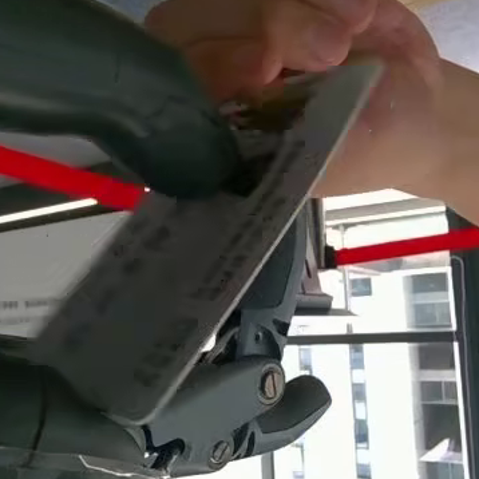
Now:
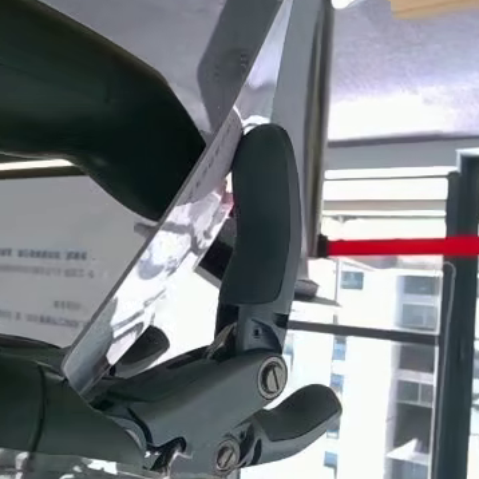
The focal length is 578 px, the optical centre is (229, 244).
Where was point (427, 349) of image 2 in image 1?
[446, 347]
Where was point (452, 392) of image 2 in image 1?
[478, 386]
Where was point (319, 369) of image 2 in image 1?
[339, 381]
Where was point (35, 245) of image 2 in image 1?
[40, 293]
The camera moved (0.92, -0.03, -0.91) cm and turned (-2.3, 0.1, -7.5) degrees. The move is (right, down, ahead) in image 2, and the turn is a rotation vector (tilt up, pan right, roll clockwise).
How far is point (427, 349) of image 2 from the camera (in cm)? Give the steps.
Match in image 1: (446, 347)
Lens distortion: small
With the camera's turn undone = (446, 347) rotated by (2.3, -0.1, 7.5) degrees = (430, 350)
Shift in x = 430 - 427 = 3 px, too small to triangulate
Depth ≈ 337.6 cm
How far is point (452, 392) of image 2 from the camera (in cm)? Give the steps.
Match in image 1: (478, 386)
Lens distortion: small
With the camera's turn undone = (478, 386) rotated by (2.3, -0.1, 7.5) degrees = (455, 392)
Shift in x = 455 - 452 = 3 px, too small to triangulate
Depth ≈ 298.8 cm
